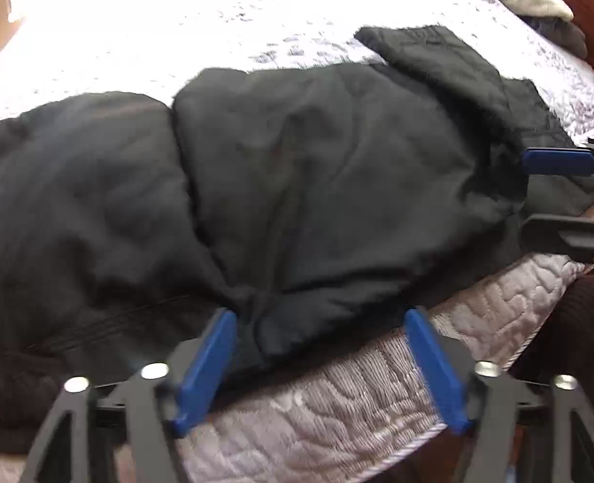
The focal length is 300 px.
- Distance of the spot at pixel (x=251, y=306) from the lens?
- about 5.1 inches
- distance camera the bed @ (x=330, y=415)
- about 5.1 inches
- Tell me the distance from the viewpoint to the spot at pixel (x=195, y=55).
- about 10.5 inches
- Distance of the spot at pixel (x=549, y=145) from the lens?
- about 8.5 inches
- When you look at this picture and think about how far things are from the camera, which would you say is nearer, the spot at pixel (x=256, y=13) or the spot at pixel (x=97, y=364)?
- the spot at pixel (x=97, y=364)
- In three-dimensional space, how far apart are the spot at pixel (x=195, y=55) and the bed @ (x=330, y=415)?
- about 13.6 inches
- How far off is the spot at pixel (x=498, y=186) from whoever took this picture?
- about 6.4 inches
